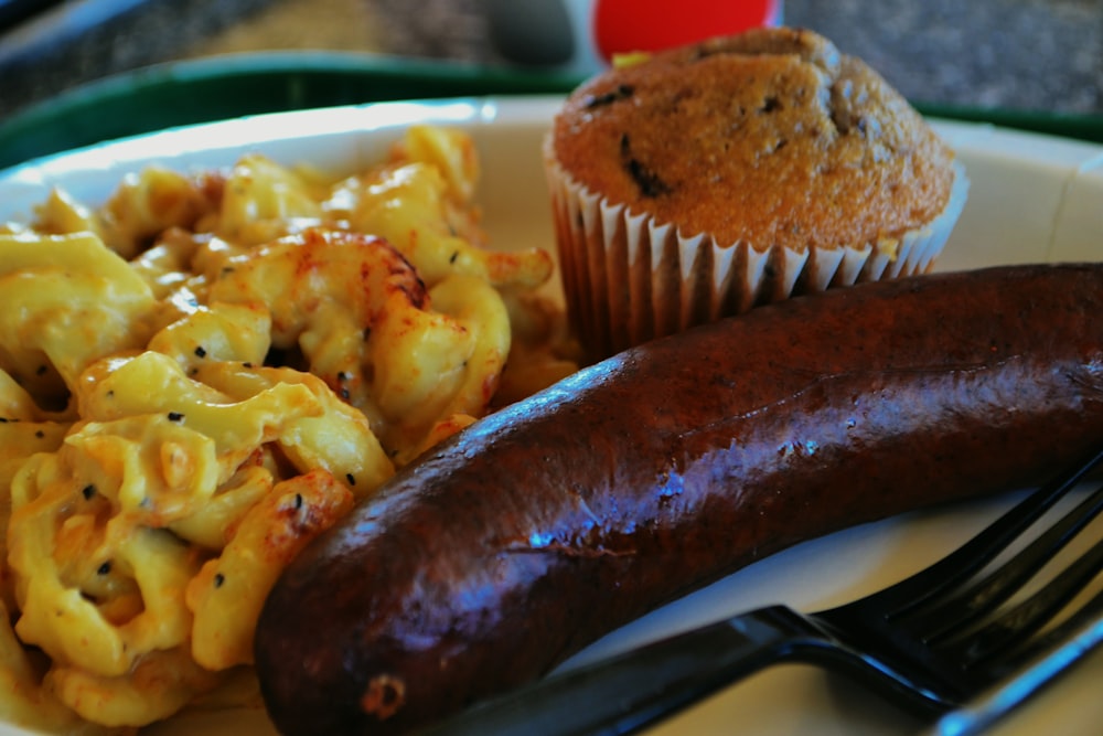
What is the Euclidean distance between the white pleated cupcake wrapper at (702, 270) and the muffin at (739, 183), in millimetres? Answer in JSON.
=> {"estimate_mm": 16}
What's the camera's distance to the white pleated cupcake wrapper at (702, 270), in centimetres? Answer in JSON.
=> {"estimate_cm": 25.9}
